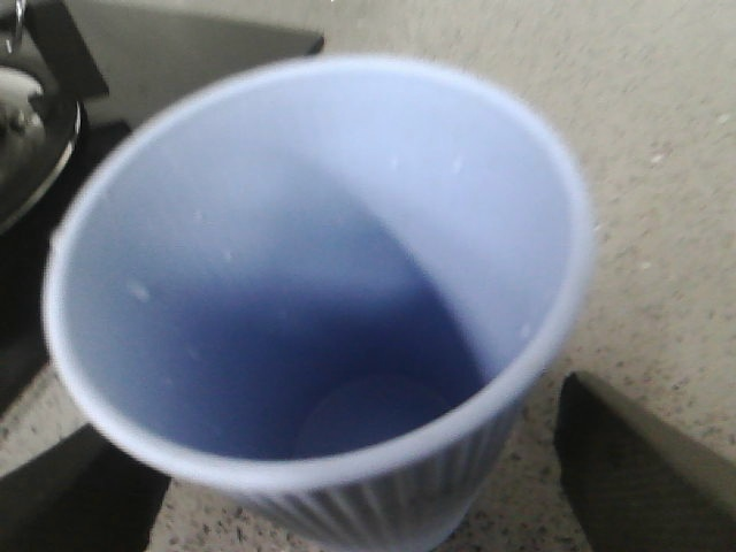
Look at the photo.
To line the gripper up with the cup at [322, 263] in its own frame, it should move 1.2 cm left and 2.2 cm up.
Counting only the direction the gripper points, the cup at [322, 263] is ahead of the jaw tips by 3.1 cm.
